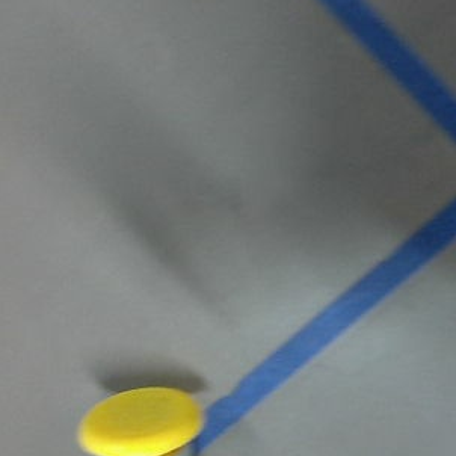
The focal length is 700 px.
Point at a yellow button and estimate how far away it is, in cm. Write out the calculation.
Pixel: (139, 426)
Opposite edges: (80, 427), (201, 427)
Span in the image = 201 - 80 = 121 px
Physical span ≈ 3.8 cm
Depth = focal length * physical span / span in the image = 700 * 3.8 / 121 = 22.0 cm
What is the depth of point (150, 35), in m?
0.224
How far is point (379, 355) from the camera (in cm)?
23.5
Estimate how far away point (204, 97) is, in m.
0.226
